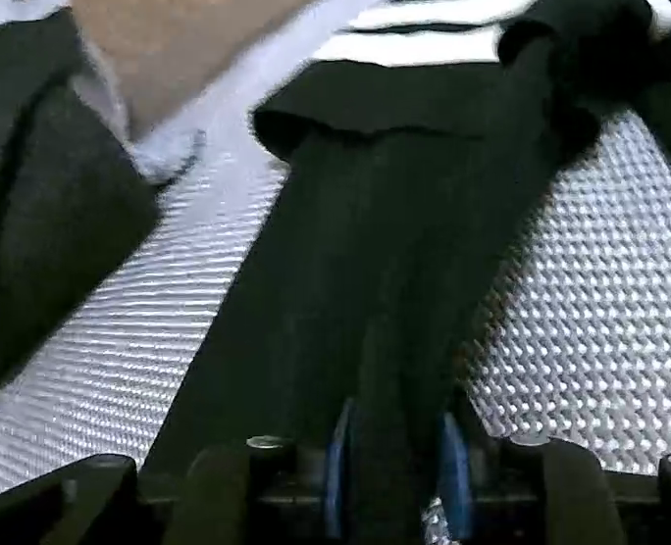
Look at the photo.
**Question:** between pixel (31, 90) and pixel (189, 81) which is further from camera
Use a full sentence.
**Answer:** Out of pixel (31, 90) and pixel (189, 81), the one further from the camera is pixel (189, 81).

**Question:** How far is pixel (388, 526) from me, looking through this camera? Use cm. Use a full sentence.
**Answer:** Pixel (388, 526) is at a depth of 12.5 centimeters.

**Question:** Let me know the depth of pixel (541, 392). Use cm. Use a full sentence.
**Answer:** Seen from the camera, pixel (541, 392) lies at a depth of 13.7 centimeters.

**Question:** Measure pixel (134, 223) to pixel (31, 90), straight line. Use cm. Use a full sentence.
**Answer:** The real-world distance between pixel (134, 223) and pixel (31, 90) is approximately 7.2 centimeters.

